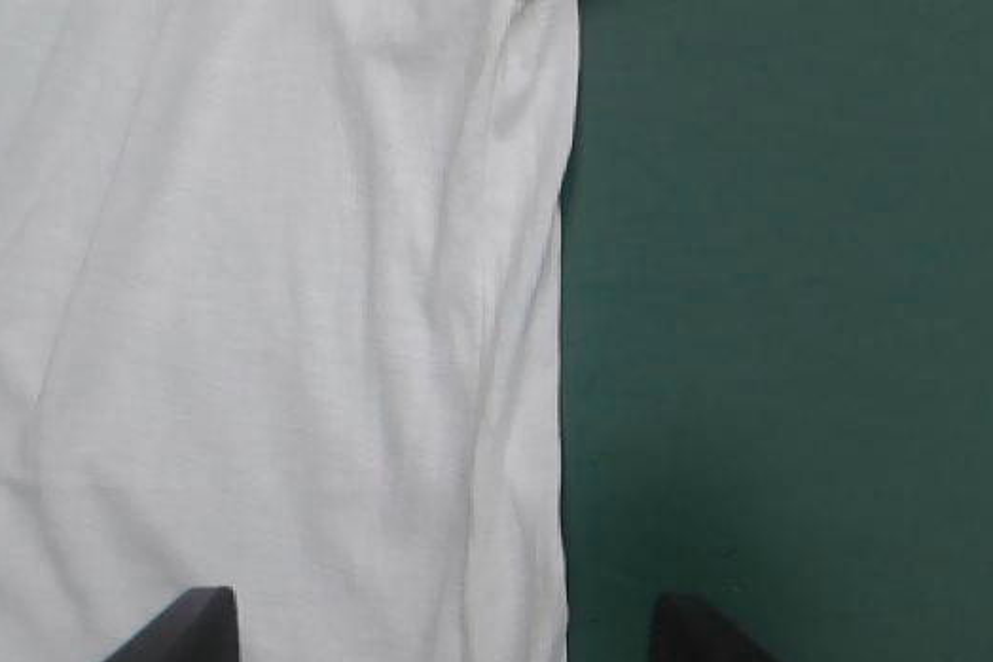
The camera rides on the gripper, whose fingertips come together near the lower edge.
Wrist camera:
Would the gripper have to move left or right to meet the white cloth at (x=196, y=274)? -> left
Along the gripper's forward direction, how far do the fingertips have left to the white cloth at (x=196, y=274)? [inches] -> roughly 8.4 inches
